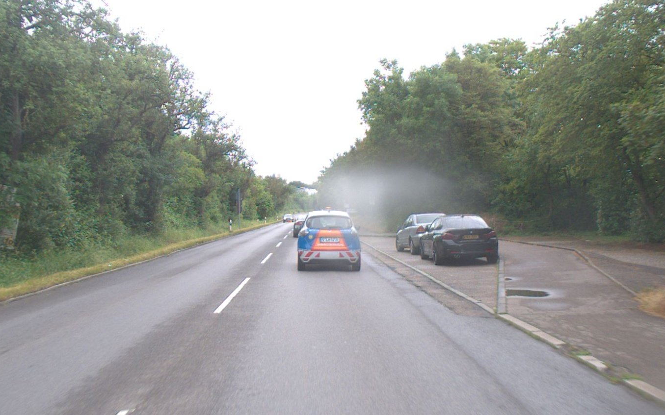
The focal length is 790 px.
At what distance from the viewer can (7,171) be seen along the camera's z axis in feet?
71.9

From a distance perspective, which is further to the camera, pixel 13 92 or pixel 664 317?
pixel 13 92

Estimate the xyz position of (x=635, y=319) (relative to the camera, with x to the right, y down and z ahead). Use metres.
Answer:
(4.23, 1.49, 11.10)

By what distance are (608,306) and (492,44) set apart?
5742 cm

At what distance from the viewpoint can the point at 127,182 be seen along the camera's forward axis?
33.7 meters

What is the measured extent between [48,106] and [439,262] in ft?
41.2

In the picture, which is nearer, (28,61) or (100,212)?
(28,61)

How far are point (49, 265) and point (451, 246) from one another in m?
11.8

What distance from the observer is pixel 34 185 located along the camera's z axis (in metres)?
22.2

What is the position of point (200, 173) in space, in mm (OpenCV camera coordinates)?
(-9898, -2449, 59258)

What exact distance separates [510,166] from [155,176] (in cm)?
2239

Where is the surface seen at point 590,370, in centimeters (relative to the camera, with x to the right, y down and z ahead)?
(263, 159, 812)

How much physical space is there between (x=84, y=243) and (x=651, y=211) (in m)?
25.0

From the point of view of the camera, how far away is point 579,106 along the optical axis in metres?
34.3

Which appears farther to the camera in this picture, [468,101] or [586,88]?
[468,101]

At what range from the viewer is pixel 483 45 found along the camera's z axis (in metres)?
59.8

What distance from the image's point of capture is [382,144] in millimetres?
56529

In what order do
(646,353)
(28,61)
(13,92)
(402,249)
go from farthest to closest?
(402,249) → (13,92) → (28,61) → (646,353)

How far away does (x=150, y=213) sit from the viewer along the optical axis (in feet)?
144

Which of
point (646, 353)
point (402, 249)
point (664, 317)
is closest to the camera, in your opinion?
point (646, 353)

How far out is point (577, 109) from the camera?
36.3 meters

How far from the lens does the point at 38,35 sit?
22.4 m

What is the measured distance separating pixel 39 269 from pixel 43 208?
483 cm
